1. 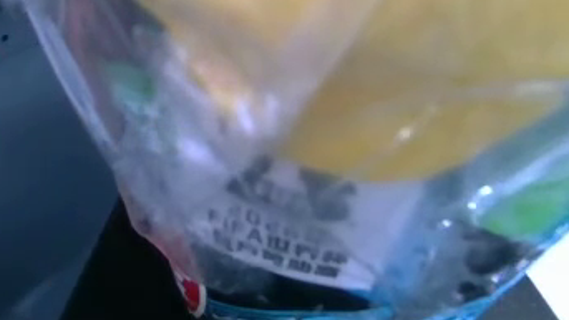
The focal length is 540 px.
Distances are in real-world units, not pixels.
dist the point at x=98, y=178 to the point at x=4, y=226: 6 cm
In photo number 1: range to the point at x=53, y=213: 29 cm
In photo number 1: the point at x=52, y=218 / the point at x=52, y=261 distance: 3 cm
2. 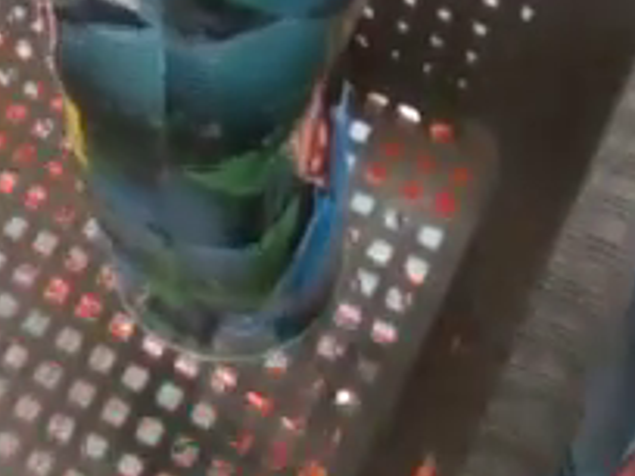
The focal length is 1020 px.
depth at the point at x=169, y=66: 12 cm
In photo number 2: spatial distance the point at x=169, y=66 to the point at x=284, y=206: 6 cm
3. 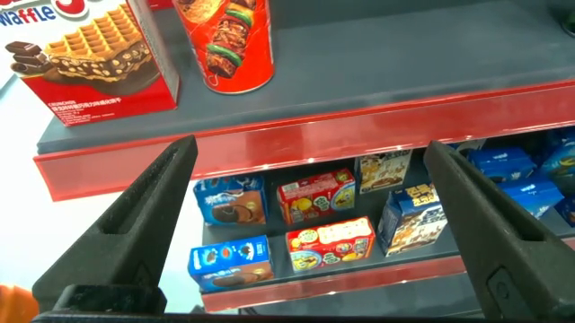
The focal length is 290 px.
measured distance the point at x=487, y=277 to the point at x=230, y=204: 53 cm
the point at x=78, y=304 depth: 6 cm
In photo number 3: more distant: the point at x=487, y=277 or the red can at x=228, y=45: the red can at x=228, y=45
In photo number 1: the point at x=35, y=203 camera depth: 30 cm
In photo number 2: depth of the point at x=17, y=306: 29 cm
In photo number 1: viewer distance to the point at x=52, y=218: 29 cm
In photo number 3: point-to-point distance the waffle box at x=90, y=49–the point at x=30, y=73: 5 cm
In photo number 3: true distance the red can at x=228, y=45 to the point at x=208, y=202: 41 cm
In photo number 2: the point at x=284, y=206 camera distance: 18 cm
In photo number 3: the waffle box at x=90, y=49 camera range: 19 cm
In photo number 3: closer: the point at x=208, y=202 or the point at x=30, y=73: the point at x=30, y=73
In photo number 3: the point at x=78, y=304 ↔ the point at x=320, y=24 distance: 33 cm
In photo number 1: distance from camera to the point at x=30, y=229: 29 cm
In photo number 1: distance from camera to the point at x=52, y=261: 28 cm
